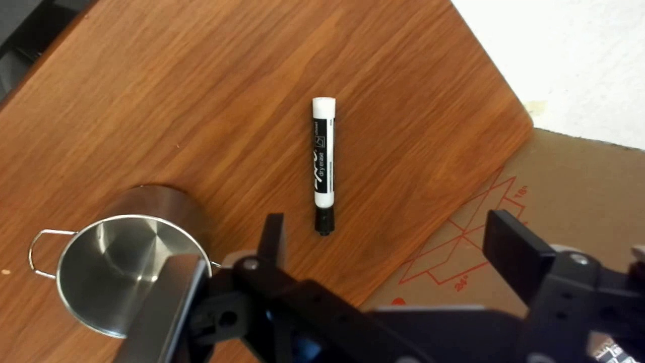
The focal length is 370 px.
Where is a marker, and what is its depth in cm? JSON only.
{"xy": [323, 104], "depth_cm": 29.9}
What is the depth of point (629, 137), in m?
0.399
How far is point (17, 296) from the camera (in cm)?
30.3
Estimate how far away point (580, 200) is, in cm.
29.5
